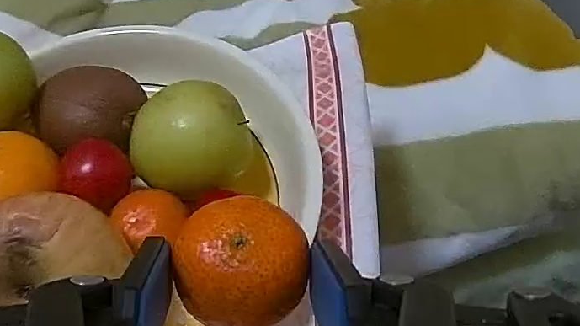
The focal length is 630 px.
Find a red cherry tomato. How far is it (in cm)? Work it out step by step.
Location: (94, 172)
Edge pixels: (62, 155), (131, 189)
Apparent span = √((131 − 62)² + (189 − 155)²) = 77 px
Real span ≈ 3.4 cm
Distance = focal length × real span ÷ apparent span = 630 × 3.4 ÷ 77 = 27.8 cm
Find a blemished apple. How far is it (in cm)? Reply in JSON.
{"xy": [38, 247], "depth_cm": 20.3}
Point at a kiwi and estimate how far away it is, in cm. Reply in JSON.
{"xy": [87, 104], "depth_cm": 28.9}
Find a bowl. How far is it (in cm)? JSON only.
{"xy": [300, 124], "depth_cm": 28.1}
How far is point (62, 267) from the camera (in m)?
0.20
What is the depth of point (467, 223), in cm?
43.5
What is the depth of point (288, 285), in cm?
12.9
